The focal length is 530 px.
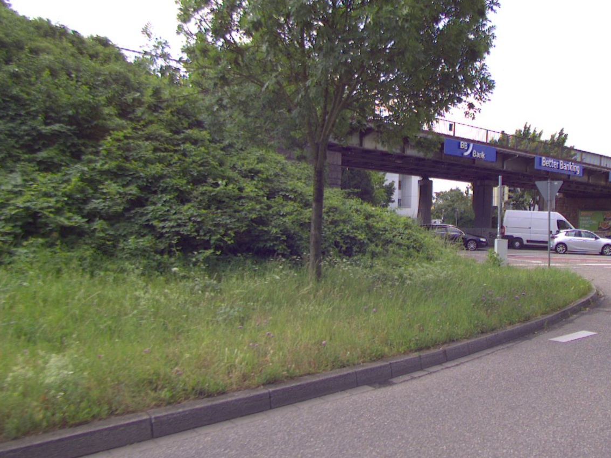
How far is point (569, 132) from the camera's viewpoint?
6871 centimetres

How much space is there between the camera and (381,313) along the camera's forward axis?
7050 mm

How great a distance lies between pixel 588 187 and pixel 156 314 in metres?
51.1

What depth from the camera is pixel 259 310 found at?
7.58m

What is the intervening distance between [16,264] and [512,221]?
98.9ft

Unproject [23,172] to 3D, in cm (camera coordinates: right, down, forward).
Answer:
(-530, -104, 1086)

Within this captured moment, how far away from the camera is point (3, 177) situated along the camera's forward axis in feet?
35.2

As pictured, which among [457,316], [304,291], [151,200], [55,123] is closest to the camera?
[457,316]

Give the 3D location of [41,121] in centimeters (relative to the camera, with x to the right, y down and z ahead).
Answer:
(-595, -236, 1300)

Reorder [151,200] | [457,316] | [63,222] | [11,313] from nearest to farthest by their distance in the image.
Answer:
[11,313], [457,316], [63,222], [151,200]

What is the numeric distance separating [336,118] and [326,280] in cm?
438

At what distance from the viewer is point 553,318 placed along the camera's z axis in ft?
28.7

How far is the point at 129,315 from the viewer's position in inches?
290

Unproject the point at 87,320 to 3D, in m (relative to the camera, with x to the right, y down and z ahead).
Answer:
(-2.53, 1.04, 6.63)

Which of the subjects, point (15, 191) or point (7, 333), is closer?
point (7, 333)

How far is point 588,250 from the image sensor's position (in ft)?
95.2

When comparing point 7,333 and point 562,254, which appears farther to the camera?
point 562,254

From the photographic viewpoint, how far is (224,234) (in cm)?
1205

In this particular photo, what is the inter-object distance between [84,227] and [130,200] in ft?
4.45

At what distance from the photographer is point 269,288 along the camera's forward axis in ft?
29.6

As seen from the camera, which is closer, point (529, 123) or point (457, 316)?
point (457, 316)

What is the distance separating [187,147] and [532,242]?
25788 millimetres

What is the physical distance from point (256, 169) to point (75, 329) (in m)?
9.43
